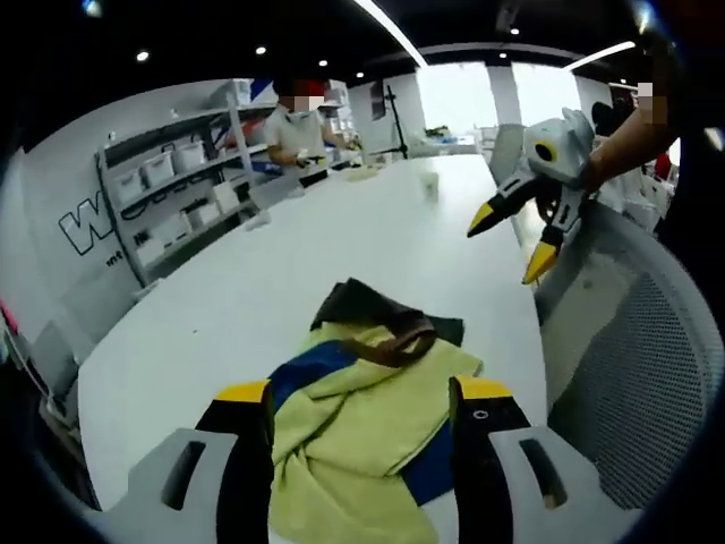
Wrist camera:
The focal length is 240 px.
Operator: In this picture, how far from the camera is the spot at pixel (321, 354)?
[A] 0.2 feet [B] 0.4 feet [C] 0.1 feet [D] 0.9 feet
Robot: D
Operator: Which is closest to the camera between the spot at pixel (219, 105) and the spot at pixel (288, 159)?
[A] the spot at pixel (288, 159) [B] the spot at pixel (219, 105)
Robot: A
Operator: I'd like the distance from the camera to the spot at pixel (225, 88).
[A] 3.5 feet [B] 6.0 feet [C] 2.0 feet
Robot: B
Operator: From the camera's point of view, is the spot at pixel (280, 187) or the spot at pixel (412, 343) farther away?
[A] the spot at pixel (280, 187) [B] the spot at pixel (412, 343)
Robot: A
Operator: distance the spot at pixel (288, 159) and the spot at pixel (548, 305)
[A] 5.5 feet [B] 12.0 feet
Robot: A
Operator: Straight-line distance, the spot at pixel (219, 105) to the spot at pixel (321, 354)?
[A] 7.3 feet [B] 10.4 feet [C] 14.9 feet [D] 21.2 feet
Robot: B
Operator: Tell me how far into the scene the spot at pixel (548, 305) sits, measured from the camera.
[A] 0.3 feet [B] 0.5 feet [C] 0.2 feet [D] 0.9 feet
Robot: D
